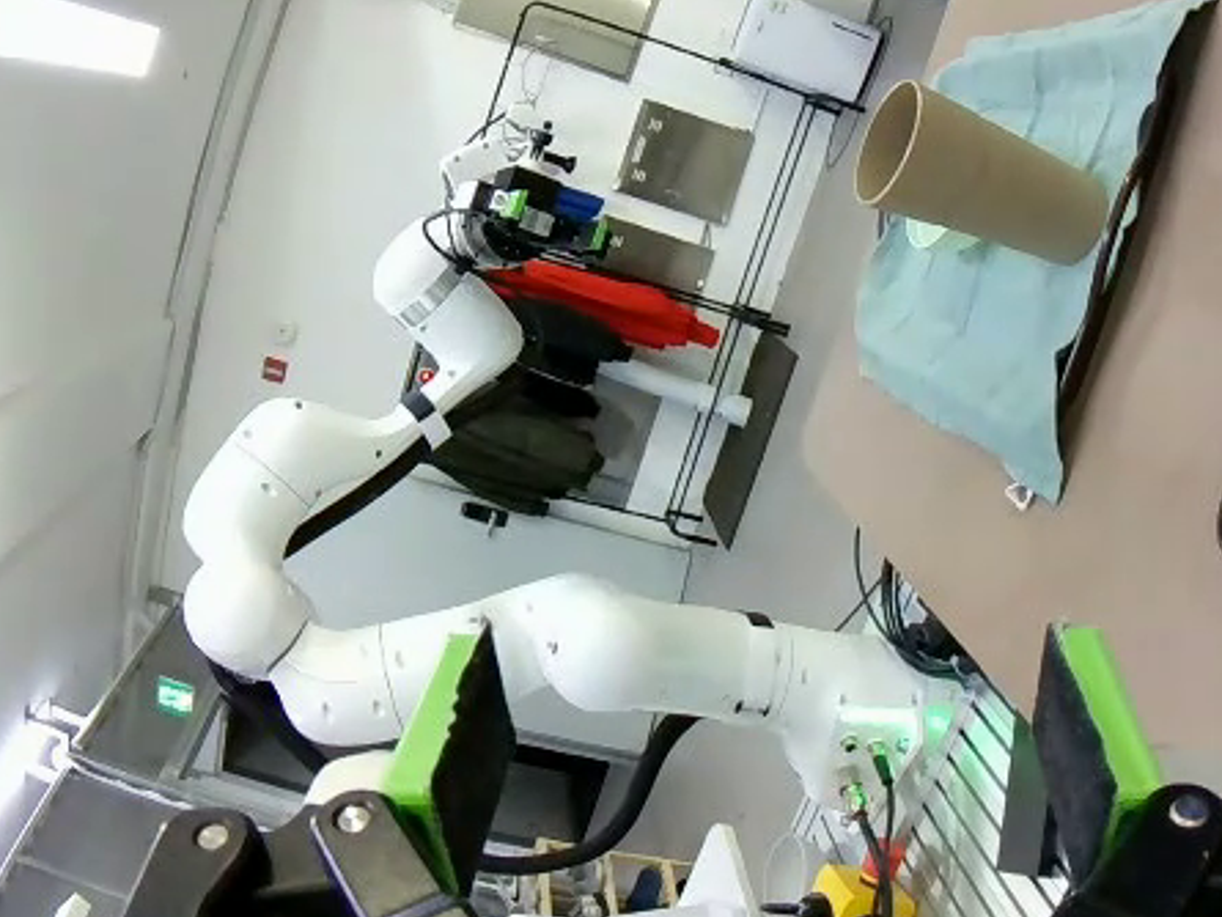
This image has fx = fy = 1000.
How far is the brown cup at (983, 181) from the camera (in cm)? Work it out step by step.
Actual span ≈ 7.1 cm
Edges: (968, 232), (1000, 127)
Span in pixels = √((1000 − 968)² + (232 − 127)²) = 110 px
Distance = focal length × actual span ÷ span in pixels = 1000 × 7.1 ÷ 110 = 64.5 cm
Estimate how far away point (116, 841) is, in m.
2.71
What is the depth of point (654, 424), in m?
4.22
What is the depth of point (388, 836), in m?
0.09
